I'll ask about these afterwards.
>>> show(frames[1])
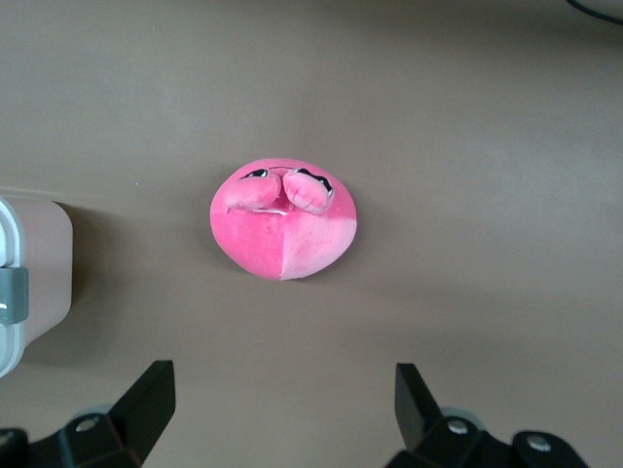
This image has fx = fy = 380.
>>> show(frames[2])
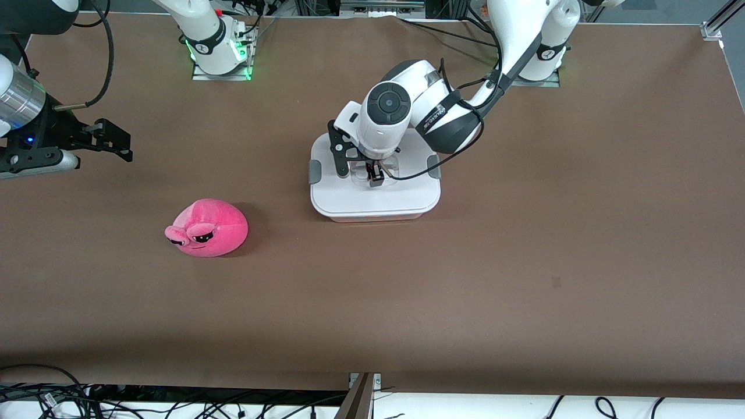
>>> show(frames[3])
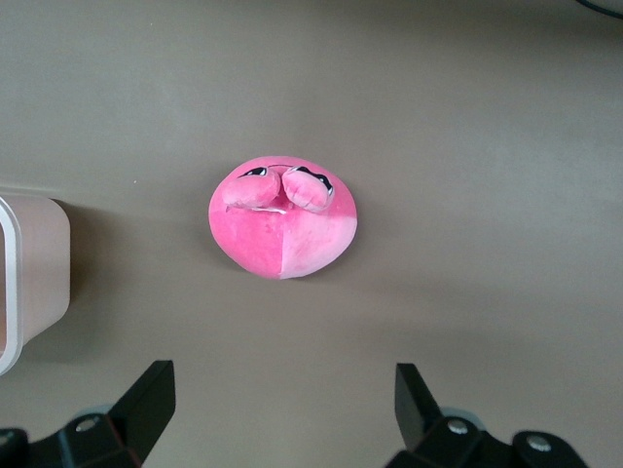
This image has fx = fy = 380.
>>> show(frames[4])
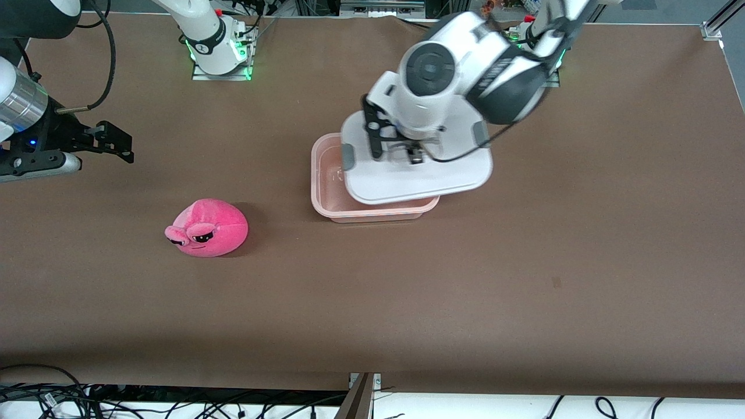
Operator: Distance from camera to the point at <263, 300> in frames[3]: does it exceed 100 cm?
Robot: Nope.
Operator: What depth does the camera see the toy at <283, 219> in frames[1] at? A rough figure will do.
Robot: 42 cm.
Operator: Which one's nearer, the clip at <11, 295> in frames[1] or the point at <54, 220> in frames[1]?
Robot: The clip at <11, 295> in frames[1].
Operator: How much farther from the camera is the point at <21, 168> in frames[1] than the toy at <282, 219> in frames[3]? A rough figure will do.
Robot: 13 cm.
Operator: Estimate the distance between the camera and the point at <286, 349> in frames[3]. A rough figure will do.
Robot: 58 cm.
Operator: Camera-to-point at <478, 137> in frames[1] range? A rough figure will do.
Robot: 54 cm.
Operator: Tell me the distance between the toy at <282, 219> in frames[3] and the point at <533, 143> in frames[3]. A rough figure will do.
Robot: 39 cm.
